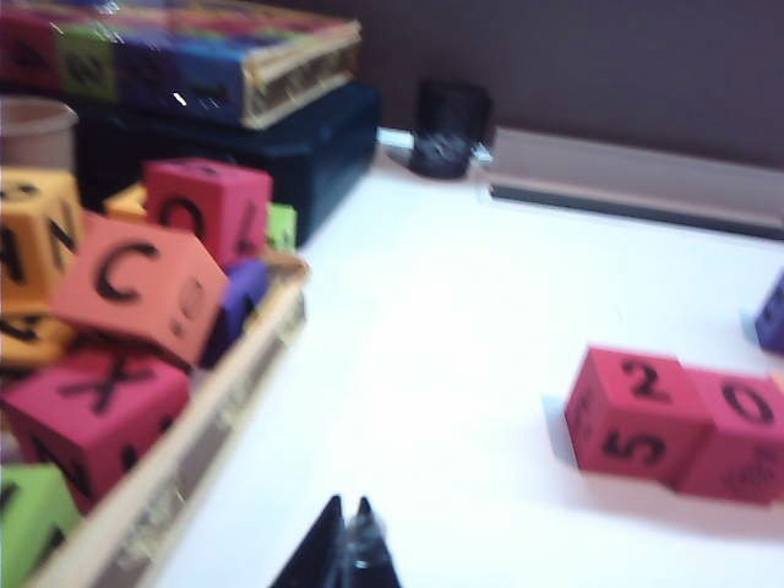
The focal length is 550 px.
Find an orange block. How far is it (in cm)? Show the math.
Location: (142, 282)
Opposite edges: (123, 339), (160, 227)
Size in pixels = sqrt((160 - 123)**2 + (339 - 227)**2) = 118 px
True size ~ 5.3 cm
Depth = focal length * true size / size in pixels = 550 * 5.3 / 118 = 24.7 cm
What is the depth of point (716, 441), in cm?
27.0
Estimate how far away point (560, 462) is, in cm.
30.1
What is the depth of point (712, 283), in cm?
51.0
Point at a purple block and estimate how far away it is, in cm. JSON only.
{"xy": [249, 281], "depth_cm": 31.5}
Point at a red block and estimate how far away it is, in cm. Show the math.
Location: (739, 462)
Opposite edges: (728, 497), (741, 375)
Size in pixels = sqrt((741 - 728)**2 + (497 - 375)**2) = 123 px
True size ~ 6.4 cm
Depth = focal length * true size / size in pixels = 550 * 6.4 / 123 = 28.6 cm
